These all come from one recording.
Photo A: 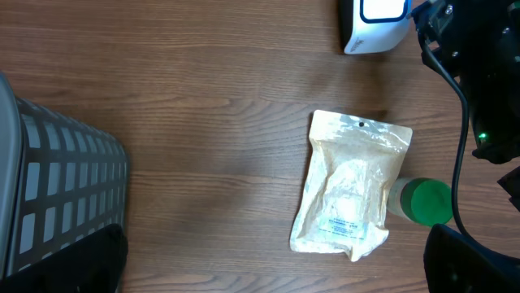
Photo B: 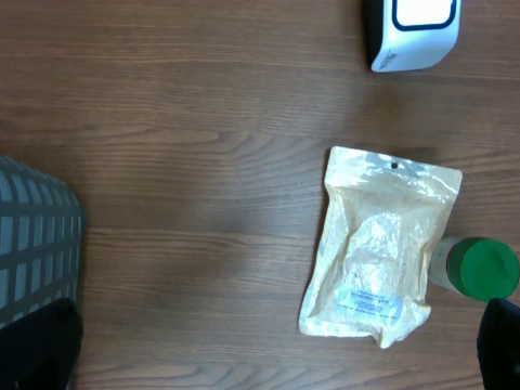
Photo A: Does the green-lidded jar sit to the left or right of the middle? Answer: right
